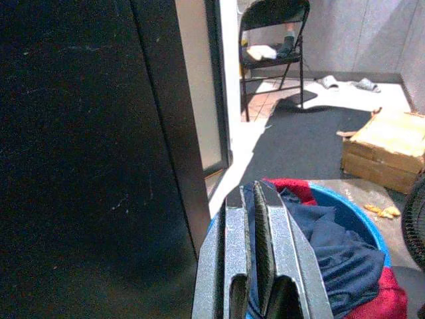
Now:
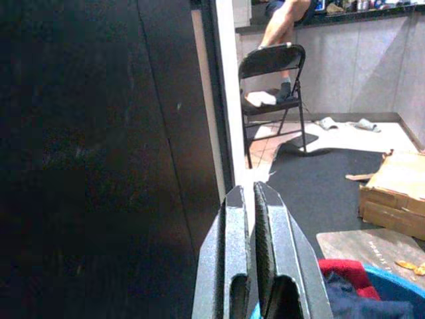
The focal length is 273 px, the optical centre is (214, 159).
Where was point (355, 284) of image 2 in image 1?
[301, 198]
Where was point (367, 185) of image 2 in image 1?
[350, 139]
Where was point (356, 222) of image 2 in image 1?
[338, 173]
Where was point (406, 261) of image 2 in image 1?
[374, 206]
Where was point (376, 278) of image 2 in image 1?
[319, 194]
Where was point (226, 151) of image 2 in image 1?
[222, 101]
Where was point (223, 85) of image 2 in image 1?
[220, 35]
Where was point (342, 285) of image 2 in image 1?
[292, 198]
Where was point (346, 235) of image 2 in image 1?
[326, 183]
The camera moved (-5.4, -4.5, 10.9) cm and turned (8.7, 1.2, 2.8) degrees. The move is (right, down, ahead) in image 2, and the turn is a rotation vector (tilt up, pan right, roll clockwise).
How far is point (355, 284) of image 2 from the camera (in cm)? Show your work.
Same point in image 1: (301, 198)
Lens distortion: small
Without the rotation = (301, 198) rotated by (-8.7, -1.2, -2.8) degrees = (300, 237)
Shift in x = 300 - 355 = -55 px
Pixels from centre = 300 - 214 = 86 px
Depth = (focal length * move right - pixels from centre * move ahead) / shift = (273 * (-5.4) - 86 * 10.9) / (-55) = (-1474.2 - 937.4) / (-55) = -2411.6 / (-55) = 43.8 cm
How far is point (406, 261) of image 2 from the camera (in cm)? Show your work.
Same point in image 1: (374, 206)
Lens distortion: small
Without the rotation = (374, 206) rotated by (-8.7, -1.2, -2.8) degrees = (375, 241)
Shift in x = 375 - 406 = -31 px
Pixels from centre = 375 - 214 = 161 px
Depth = (focal length * move right - pixels from centre * move ahead) / shift = (273 * (-5.4) - 161 * 10.9) / (-31) = (-1474.2 - 1754.9) / (-31) = -3229.1 / (-31) = 104.2 cm
